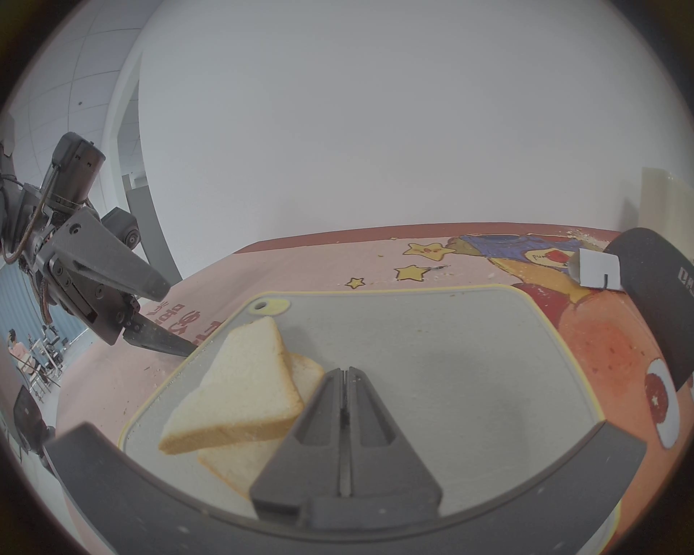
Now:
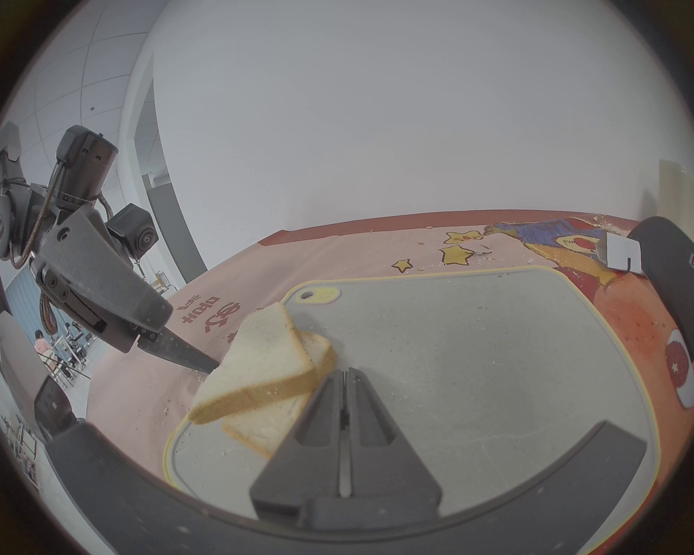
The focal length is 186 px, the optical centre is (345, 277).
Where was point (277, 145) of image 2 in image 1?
[253, 152]
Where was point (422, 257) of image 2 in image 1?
[377, 271]
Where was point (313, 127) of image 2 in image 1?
[289, 136]
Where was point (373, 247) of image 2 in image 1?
[335, 259]
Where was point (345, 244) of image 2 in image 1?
[310, 254]
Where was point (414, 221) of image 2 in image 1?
[381, 233]
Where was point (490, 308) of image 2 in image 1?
[432, 328]
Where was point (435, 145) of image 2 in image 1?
[405, 157]
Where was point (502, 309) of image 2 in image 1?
[445, 329]
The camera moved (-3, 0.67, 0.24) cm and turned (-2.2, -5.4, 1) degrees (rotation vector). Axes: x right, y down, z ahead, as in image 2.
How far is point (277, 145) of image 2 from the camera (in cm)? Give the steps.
Same point in image 1: (253, 152)
Lens distortion: too large to triangulate
Depth by eye ≈ 41.6 cm
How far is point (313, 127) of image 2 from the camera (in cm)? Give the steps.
Same point in image 1: (289, 136)
Lens distortion: too large to triangulate
Depth by eye ≈ 35.9 cm
